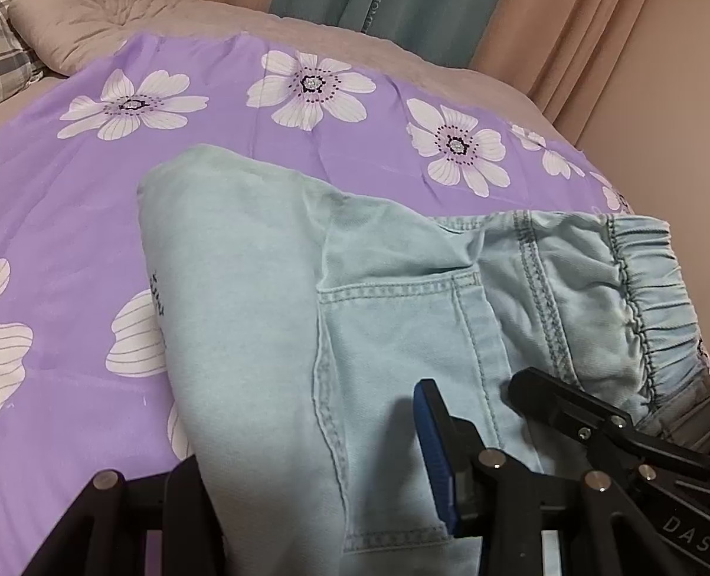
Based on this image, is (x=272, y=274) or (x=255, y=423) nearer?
(x=255, y=423)

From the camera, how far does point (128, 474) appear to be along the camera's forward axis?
14.9 centimetres

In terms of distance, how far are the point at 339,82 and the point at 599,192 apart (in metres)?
0.67

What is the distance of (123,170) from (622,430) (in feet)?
1.53

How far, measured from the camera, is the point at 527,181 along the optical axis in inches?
25.27

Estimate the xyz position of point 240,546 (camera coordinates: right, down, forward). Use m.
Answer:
(-0.025, 0.055, 0.059)

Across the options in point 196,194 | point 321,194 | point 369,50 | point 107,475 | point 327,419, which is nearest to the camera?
point 107,475

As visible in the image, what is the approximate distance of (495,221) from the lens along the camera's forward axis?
15.9 centimetres

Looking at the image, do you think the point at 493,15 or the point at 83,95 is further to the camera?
the point at 493,15

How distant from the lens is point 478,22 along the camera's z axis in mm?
1114

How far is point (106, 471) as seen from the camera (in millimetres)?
63

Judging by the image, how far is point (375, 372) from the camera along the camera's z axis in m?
0.13

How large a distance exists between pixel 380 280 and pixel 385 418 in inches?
2.22

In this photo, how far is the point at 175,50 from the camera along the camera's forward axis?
517 mm

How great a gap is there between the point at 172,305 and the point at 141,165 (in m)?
0.36

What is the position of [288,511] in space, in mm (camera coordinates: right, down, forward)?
(-15, 51, 71)

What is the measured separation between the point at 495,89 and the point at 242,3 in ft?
3.29

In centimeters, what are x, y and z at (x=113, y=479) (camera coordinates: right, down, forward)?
(-5.6, 4.4, 6.1)

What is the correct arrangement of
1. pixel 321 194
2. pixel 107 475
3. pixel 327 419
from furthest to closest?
pixel 321 194 > pixel 327 419 > pixel 107 475

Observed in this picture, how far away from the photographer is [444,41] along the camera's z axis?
1.17 meters

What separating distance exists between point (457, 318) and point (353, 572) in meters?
0.11

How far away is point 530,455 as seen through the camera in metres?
0.12
